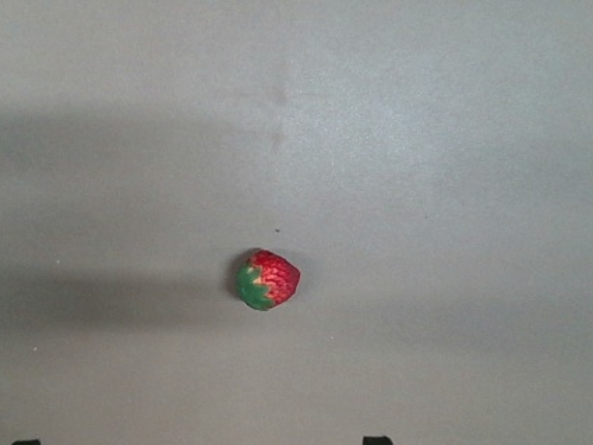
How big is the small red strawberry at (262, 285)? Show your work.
True size: about 3.1 cm
Endpoints: (248, 303), (285, 259)
Apparent size = sqrt((285 - 248)^2 + (303 - 259)^2) = 57 px
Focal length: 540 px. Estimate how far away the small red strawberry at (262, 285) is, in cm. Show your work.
Depth = focal length * true size / apparent size = 540 * 3.1 / 57 = 29.4 cm
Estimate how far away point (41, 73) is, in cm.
28.1
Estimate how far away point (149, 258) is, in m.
0.308
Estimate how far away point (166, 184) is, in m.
0.299
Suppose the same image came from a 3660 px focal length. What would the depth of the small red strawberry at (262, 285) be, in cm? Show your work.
Depth = focal length * true size / apparent size = 3660 * 3.1 / 57 = 199.1 cm
